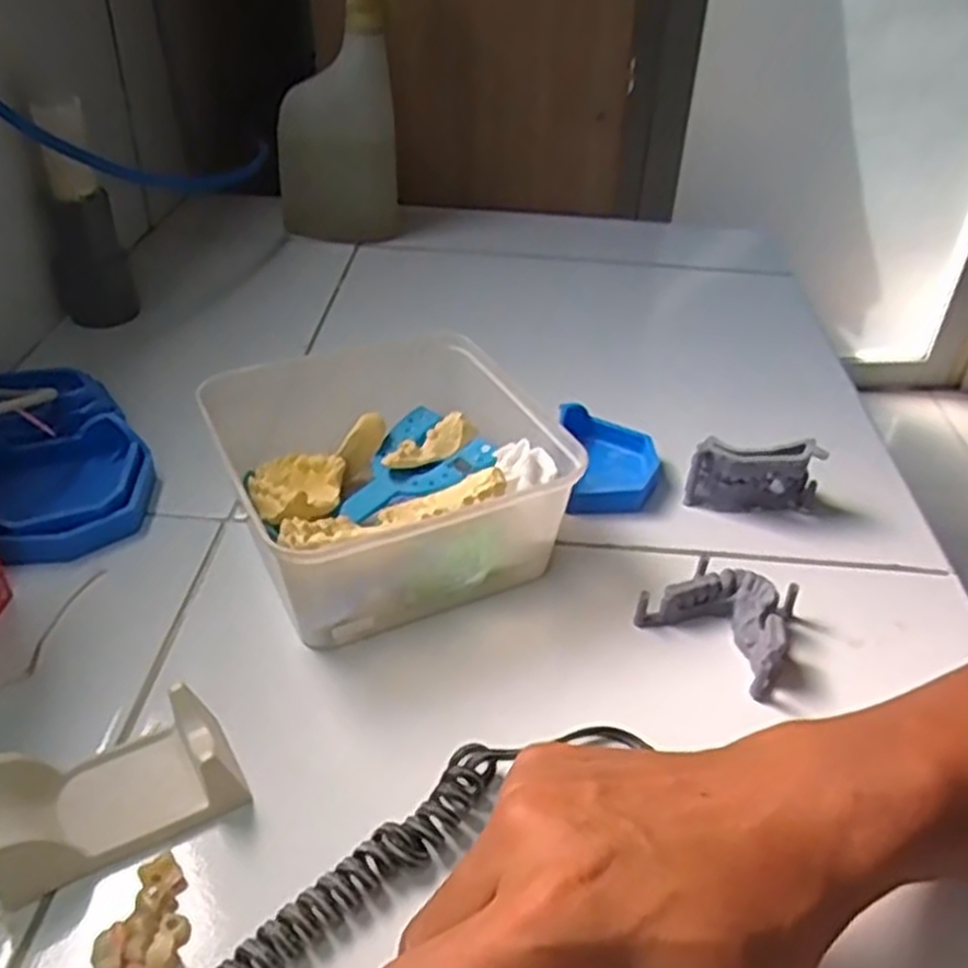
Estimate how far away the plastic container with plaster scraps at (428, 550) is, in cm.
47.6
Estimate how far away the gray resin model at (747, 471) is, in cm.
50.3
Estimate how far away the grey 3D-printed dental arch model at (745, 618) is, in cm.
42.7
